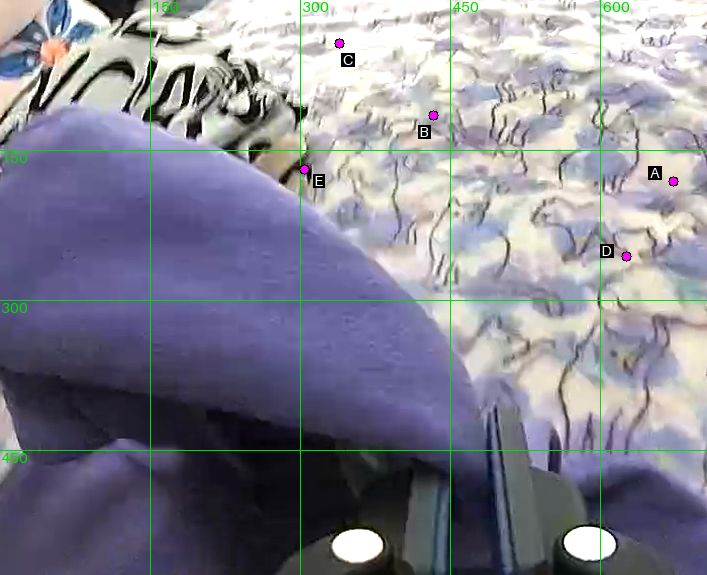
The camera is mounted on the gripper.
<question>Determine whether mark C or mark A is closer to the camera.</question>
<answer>mark A</answer>
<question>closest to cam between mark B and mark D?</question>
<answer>mark D</answer>
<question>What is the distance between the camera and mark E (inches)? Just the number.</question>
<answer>24.0</answer>
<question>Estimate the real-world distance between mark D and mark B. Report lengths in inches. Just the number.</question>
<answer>11.0</answer>
